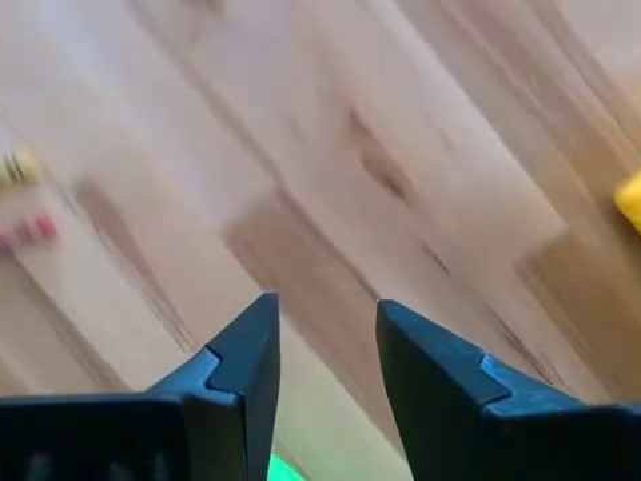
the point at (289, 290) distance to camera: 212 mm.
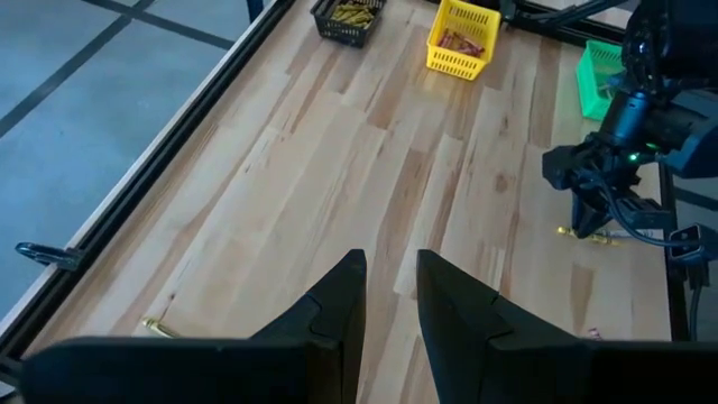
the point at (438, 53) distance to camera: 632 mm.
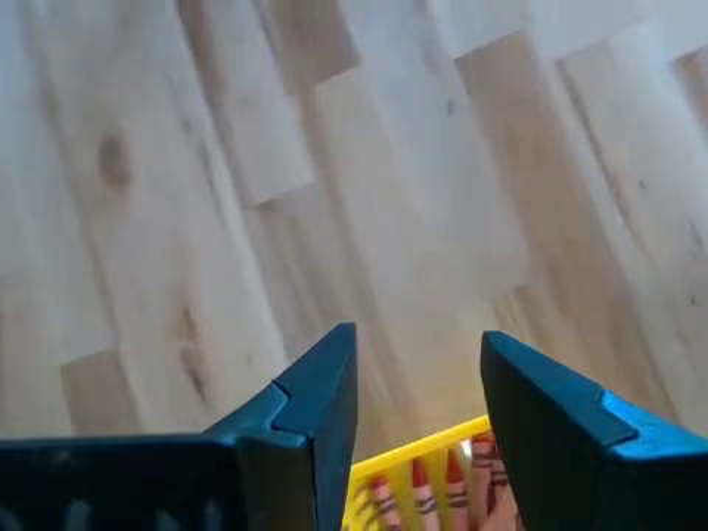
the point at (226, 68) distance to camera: 270 mm.
